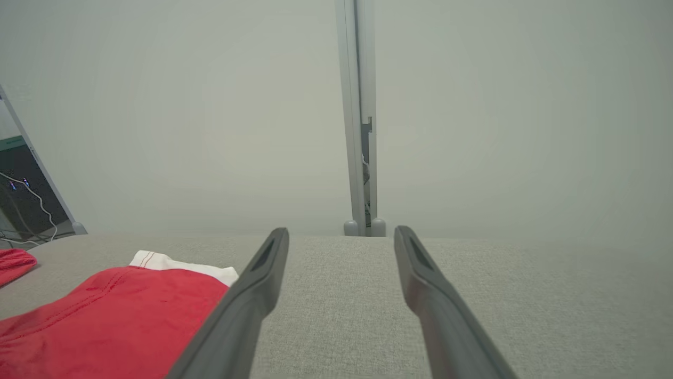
Point x=49, y=128 is at a depth of 76 centimetres.
Judging by eye, point x=538, y=85 is 52 centimetres from the camera.
From where the picture was taken, point x=577, y=323 is about 22 centimetres away.
Comparing point x=533, y=18 with point x=619, y=339, the nearer to the camera is point x=619, y=339.
Of point x=363, y=26 and point x=169, y=306, the one farther from the camera is point x=363, y=26.
